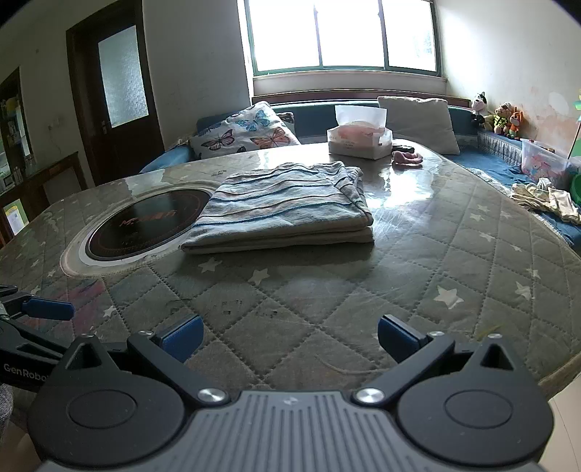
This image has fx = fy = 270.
Find the depth of the point at (98, 313).
=> 219 millimetres
Find the depth of the point at (367, 234).
=> 263 millimetres
Find the depth of the point at (286, 457).
=> 38 millimetres
Find the depth of the point at (479, 160).
=> 1514 millimetres
Find the depth of the point at (409, 207).
=> 331 millimetres
